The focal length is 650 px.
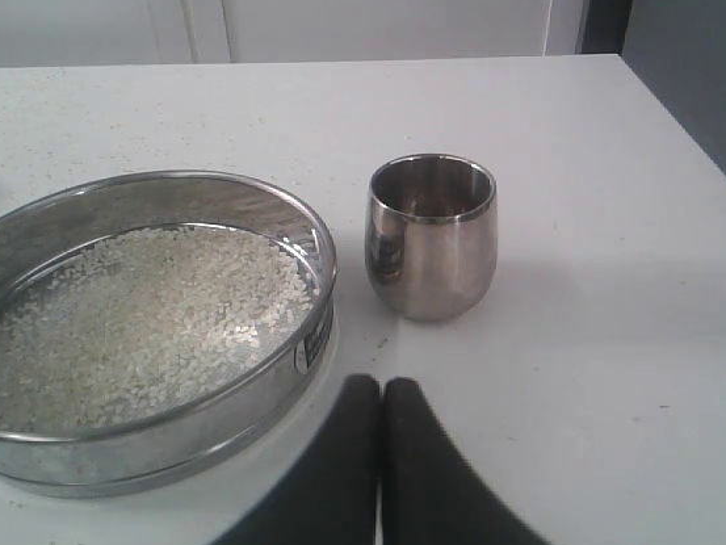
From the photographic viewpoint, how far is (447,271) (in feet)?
1.098

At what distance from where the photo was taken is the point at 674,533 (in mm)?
261

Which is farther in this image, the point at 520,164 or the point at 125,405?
the point at 520,164

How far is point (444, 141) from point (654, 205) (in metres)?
0.178

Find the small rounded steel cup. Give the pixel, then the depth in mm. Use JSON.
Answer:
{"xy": [431, 237], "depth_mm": 321}

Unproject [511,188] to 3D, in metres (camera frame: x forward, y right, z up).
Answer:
(0.477, 0.110, 0.063)

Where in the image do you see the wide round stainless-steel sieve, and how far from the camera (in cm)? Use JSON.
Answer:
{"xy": [225, 424], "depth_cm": 28.3}

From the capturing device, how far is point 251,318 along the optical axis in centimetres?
37.6

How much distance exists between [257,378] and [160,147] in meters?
0.339

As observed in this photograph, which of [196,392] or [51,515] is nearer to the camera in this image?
[51,515]

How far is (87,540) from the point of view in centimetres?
27.5

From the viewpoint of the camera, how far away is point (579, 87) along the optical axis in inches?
24.38

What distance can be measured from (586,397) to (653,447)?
0.121 ft

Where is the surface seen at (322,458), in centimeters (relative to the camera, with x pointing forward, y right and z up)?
(8.7, -0.5, -2.5)

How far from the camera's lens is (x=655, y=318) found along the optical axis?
14.14 inches

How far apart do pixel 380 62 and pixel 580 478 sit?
0.526 m

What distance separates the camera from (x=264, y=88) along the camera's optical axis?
25.76 inches

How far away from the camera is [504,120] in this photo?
1.874ft

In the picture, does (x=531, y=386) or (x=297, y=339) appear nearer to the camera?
(x=297, y=339)
